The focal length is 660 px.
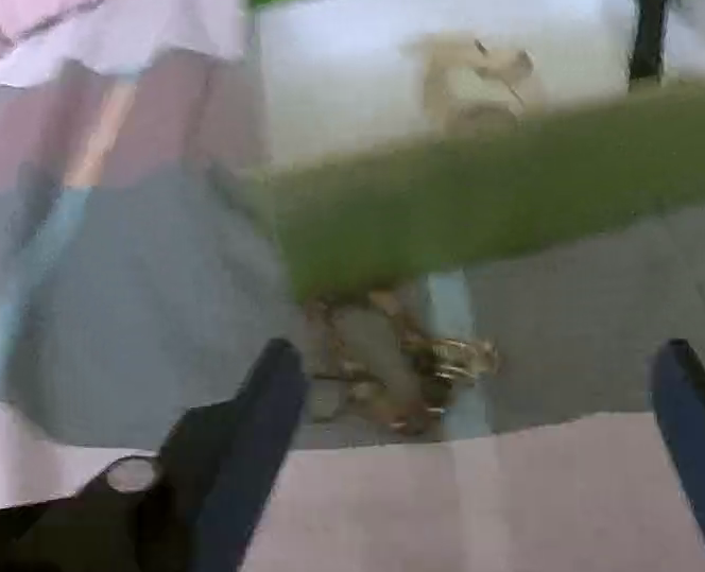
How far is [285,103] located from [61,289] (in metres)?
0.158

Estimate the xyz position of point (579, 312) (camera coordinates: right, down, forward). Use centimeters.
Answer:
(8.9, 1.2, 24.8)

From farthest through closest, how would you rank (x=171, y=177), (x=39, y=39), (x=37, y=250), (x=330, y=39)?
(x=39, y=39), (x=330, y=39), (x=171, y=177), (x=37, y=250)

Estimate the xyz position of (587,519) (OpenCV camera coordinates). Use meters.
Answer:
(0.073, 0.080, 0.197)

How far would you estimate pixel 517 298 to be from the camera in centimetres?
25.8

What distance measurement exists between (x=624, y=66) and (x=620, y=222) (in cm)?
13.0

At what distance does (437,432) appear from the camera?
0.751ft

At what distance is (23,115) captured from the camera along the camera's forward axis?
41.5 centimetres

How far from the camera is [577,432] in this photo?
217mm

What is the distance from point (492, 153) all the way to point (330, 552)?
5.90 inches

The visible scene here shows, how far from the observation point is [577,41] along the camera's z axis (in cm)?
36.2

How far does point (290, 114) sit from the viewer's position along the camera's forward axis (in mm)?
348

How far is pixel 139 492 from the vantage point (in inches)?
3.27

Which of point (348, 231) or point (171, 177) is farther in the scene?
point (171, 177)

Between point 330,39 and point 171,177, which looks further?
point 330,39

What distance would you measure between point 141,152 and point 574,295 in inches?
9.96

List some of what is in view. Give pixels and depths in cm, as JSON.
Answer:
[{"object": "cream strap", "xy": [475, 74], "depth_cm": 27.1}, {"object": "black strap", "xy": [651, 31], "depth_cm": 33.3}]

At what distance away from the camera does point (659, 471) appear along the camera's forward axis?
0.659 ft
